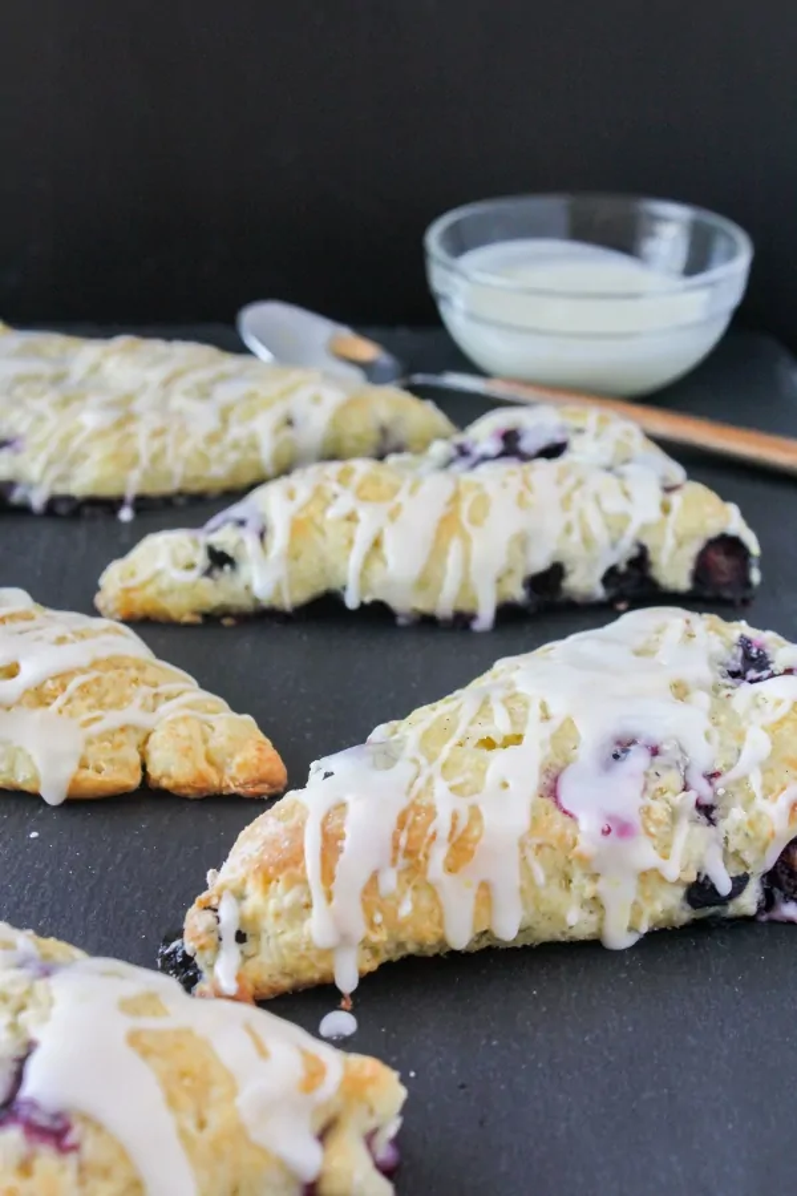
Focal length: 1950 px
1. Camera-to-glass bowl range?
1. 1.035 m
2. 0.502 m
2. 0.502 m
2. Can you tell how far pixel (630, 476) is from the camera?
1. 0.793 m
2. 2.794 m
3. 1.489 m
4. 0.423 m
4. 0.423 m
3. What is the true 3D distance from the scone near (458, 530) to the glass bowl near (586, 287)?
1. 0.067 m
2. 0.122 m
3. 0.037 m
4. 0.222 m
2. 0.122 m
